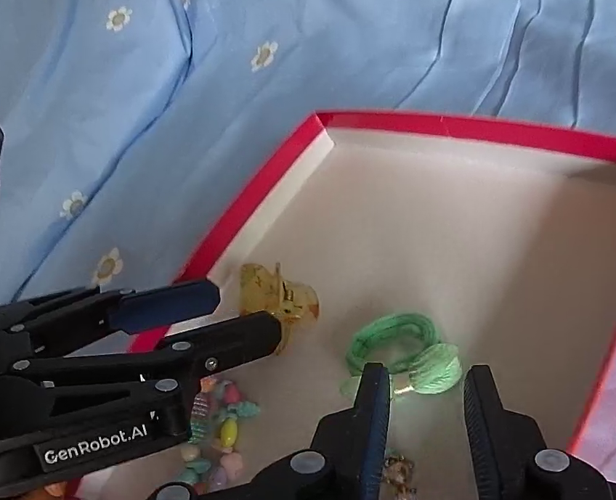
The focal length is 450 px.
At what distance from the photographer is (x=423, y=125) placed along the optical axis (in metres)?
0.226

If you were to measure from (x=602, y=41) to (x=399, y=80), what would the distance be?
172 mm

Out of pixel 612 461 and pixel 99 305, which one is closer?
pixel 612 461

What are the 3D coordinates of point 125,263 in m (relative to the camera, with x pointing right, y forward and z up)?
(-0.184, 0.419, -0.012)

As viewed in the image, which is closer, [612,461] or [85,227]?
[612,461]

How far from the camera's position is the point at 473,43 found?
0.322 meters

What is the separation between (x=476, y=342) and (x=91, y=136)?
65.6 centimetres

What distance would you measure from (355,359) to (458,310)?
1.86 inches

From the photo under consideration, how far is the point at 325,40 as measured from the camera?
0.460 metres

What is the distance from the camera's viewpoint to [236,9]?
586mm

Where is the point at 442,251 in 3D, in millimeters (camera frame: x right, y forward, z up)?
(61, 196, -1)

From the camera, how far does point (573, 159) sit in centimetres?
17.1

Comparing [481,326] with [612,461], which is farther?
[481,326]

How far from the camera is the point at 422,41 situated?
0.365 meters

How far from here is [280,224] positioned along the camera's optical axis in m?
0.272

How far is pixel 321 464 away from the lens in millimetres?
78

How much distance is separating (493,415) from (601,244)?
10.9cm

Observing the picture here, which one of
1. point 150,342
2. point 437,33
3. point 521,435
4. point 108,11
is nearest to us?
point 521,435

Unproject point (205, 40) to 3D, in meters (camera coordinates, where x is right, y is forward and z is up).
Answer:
(-0.182, 0.664, 0.336)

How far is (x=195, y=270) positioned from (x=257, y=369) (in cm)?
7.1

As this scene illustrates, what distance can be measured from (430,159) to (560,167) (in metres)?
0.073

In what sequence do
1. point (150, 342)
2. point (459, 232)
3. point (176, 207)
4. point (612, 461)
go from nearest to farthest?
point (612, 461), point (459, 232), point (150, 342), point (176, 207)

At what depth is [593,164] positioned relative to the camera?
0.537 feet
